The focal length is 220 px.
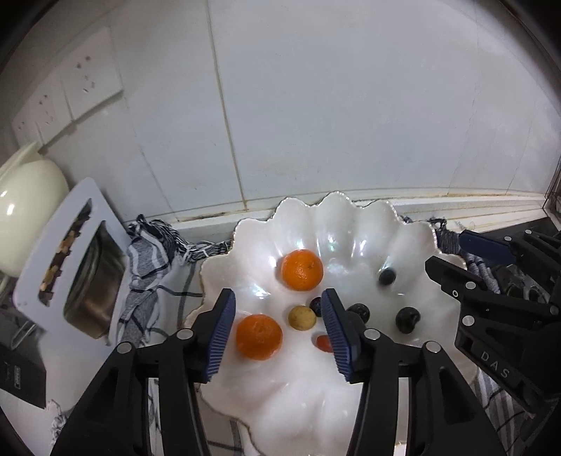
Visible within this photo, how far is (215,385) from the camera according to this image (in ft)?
0.435

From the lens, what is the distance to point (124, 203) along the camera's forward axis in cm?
25.4

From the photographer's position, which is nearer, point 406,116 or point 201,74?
point 201,74

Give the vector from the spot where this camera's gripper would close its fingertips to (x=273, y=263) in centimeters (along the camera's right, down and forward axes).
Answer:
(-0.4, -0.6, 11.3)

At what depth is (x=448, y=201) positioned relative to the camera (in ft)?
0.915

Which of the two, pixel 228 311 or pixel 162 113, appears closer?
pixel 228 311

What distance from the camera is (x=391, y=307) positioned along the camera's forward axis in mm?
213

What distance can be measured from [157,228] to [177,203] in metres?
0.044

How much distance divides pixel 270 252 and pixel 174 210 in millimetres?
152

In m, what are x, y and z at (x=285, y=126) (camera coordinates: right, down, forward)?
(0.008, -0.119, 0.207)

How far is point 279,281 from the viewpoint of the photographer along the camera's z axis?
9.47 inches

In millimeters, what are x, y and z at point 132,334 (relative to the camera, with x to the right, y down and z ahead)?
(-174, 114, 195)

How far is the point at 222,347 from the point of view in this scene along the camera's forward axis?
0.277ft

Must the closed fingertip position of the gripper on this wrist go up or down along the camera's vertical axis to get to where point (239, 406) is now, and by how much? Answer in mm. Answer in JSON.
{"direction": "down", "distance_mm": 94}

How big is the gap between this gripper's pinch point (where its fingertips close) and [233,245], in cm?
10.6

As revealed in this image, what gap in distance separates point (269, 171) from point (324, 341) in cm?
19.7

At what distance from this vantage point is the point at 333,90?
0.177m

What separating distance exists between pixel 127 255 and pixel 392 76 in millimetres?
405

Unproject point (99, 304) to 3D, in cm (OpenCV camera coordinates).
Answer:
(-23.2, 8.7, 19.9)

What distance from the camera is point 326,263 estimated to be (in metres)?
0.257

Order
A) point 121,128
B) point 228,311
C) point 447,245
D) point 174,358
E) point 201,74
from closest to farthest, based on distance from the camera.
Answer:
point 174,358 < point 228,311 < point 201,74 < point 121,128 < point 447,245

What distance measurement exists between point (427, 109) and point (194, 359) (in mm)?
319

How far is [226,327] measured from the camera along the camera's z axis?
9.7 cm

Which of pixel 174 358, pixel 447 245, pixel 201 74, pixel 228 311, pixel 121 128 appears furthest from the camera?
pixel 447 245

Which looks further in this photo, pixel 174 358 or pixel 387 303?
pixel 387 303

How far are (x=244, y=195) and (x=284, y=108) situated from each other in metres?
0.122

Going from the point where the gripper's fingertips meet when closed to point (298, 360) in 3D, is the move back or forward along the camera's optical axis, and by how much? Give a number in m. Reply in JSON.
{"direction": "forward", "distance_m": 0.057}
